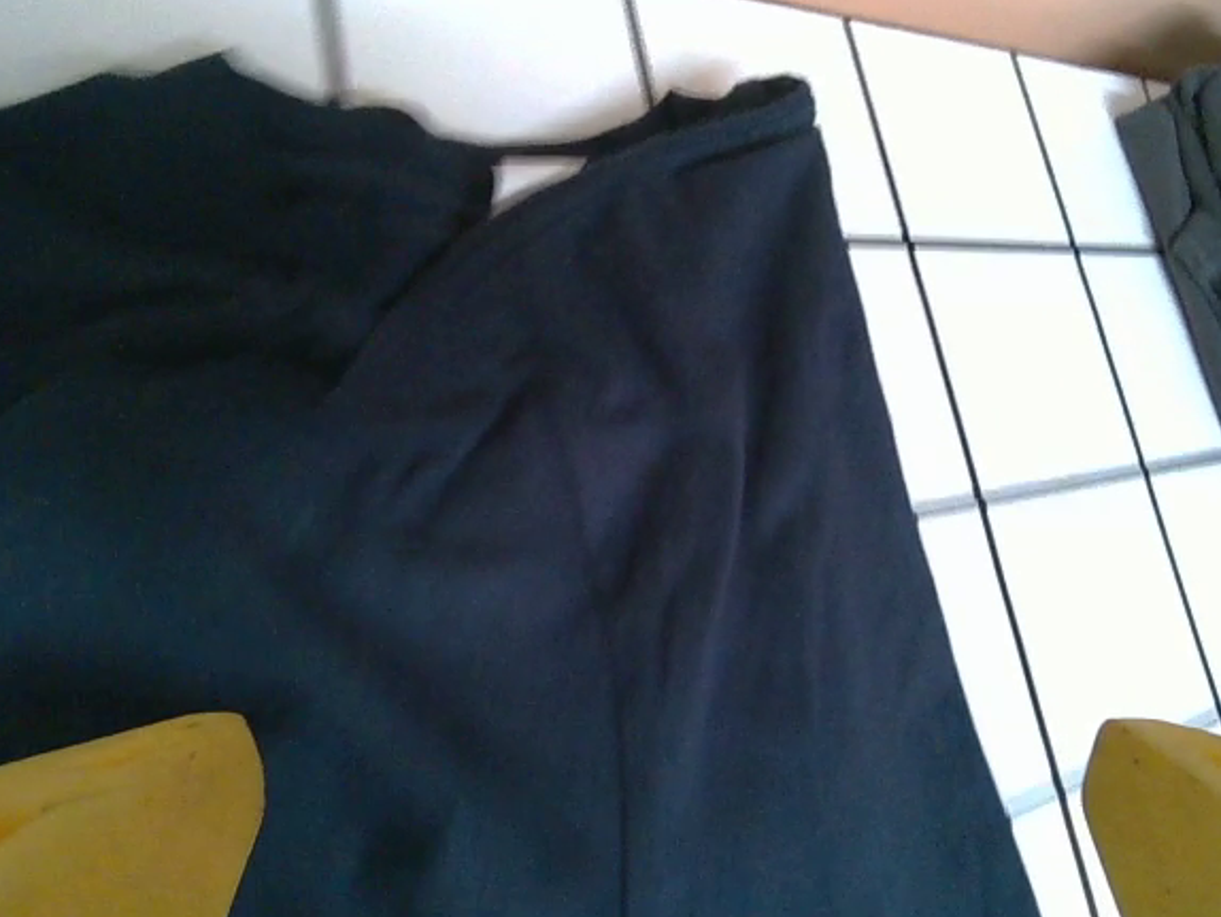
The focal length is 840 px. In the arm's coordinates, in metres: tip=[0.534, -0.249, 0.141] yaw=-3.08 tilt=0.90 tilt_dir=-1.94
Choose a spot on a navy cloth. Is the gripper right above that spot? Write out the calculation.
Navy cloth: pixel (515, 505)
Spot straight below the gripper: (434, 748)
Offset right in the picture ≈ 0.016 m
Offset up in the picture ≈ 0.059 m
Picture right, in the arm's axes = (cos(yaw), sin(yaw)) = (cos(-3.08), sin(-3.08)) = (-0.998, -0.062)
Picture up, in the arm's axes = (-sin(yaw), cos(yaw)) = (0.062, -0.998)
Move = offset right * picture right + offset up * picture up = 0.016 * (-0.998, -0.062) + 0.059 * (0.062, -0.998) = (-0.012, -0.060) m
Goal = tip + move = (0.534, -0.249) + (-0.012, -0.060) = (0.522, -0.309) m
Length of the move = sqrt((-0.012)^2 + (-0.060)^2) = 0.061 m
Lined up (within 0.02 m)? 0.061 >= 0.02, so no
